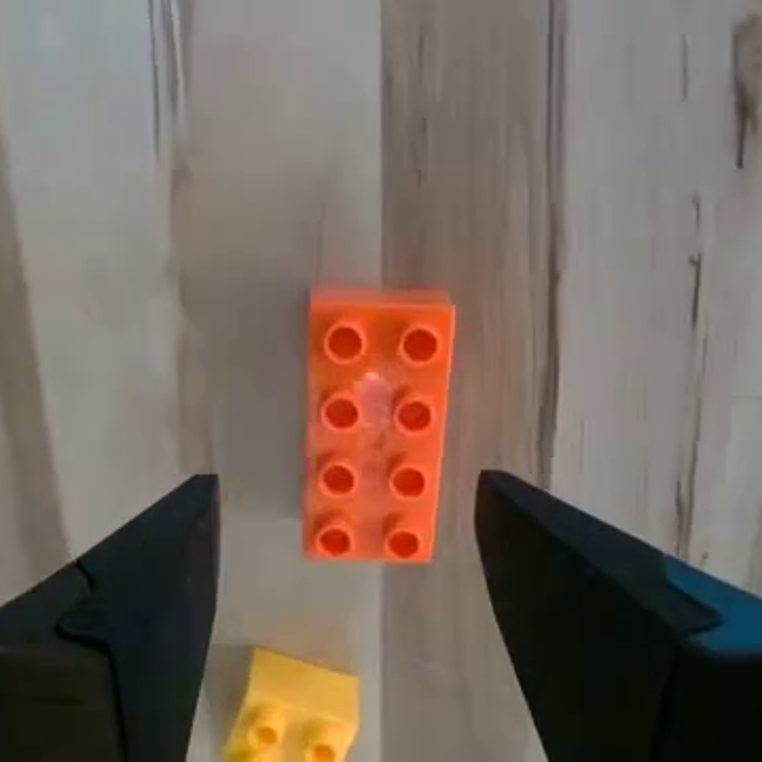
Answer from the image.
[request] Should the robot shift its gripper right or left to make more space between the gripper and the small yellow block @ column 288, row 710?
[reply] right
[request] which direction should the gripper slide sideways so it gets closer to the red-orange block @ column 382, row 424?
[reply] right
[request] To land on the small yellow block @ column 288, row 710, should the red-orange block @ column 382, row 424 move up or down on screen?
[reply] down
